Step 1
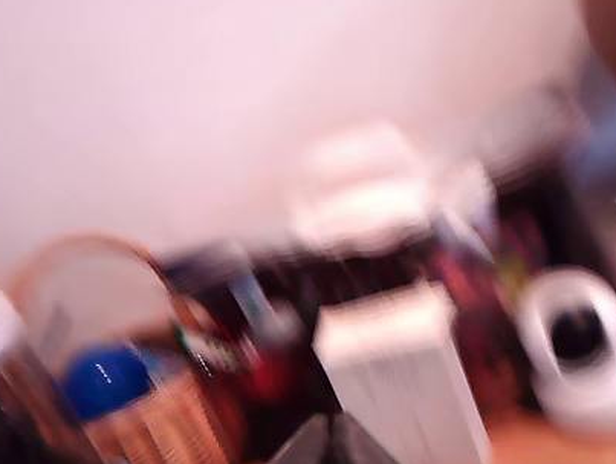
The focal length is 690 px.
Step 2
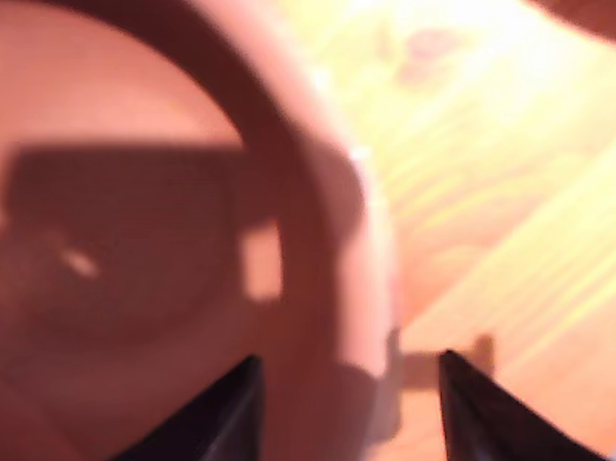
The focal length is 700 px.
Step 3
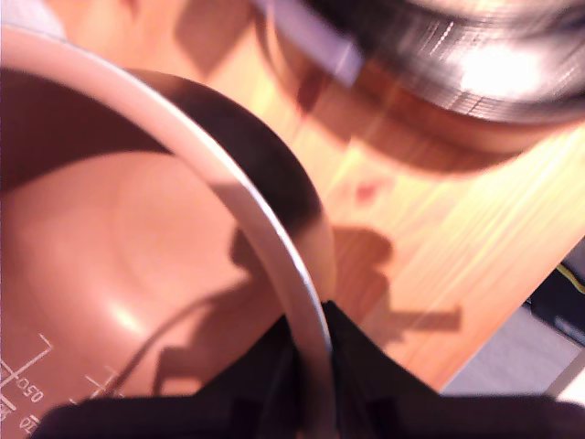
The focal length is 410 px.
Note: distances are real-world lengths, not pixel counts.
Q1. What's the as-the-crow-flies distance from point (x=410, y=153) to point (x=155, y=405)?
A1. 325 mm

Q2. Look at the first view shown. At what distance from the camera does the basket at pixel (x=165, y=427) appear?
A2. 529 mm

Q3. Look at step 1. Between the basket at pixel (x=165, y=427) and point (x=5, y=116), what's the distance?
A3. 326 mm

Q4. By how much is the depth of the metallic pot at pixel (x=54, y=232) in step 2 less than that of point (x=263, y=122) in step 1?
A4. 405 mm

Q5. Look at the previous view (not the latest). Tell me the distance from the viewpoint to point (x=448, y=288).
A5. 249 mm

